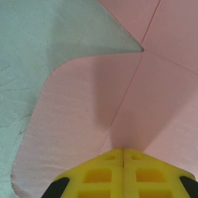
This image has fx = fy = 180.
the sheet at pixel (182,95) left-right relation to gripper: Right.
